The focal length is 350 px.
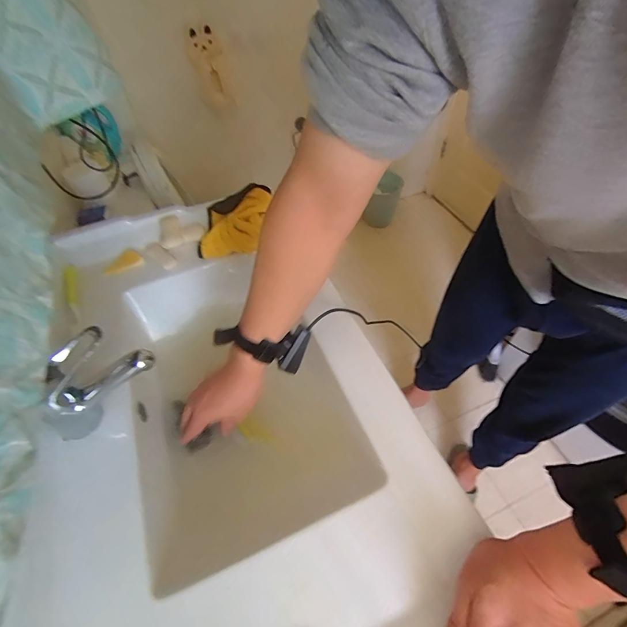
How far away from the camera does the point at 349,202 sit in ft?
1.162

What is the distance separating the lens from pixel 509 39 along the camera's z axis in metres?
0.200

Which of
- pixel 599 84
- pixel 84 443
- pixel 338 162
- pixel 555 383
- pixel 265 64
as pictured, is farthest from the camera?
pixel 265 64

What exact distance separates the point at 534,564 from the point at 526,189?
0.993ft

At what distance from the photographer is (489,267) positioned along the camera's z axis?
594 millimetres

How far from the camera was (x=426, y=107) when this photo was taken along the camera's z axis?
0.255 meters

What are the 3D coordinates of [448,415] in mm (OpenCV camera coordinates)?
(499, 377, 1297)

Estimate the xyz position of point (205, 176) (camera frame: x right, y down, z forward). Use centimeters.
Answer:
(-42.4, -53.7, 136.6)

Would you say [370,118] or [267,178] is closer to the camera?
[370,118]

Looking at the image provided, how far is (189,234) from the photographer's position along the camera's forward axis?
2.295ft

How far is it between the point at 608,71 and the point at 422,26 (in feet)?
0.339

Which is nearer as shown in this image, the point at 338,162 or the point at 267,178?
the point at 338,162

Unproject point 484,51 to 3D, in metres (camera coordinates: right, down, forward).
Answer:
(0.101, -0.156, 0.207)

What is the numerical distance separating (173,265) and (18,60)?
38.4cm

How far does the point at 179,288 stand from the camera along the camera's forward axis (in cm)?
67.3

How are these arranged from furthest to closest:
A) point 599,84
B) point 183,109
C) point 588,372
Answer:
1. point 183,109
2. point 588,372
3. point 599,84

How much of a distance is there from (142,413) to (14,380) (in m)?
0.380

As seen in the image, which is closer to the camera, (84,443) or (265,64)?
(84,443)

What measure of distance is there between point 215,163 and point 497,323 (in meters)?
1.165

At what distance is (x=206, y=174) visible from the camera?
53.73 inches

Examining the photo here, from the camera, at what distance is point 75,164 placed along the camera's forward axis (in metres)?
0.928

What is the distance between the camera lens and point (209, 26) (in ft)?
3.841

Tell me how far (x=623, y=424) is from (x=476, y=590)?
0.877 meters
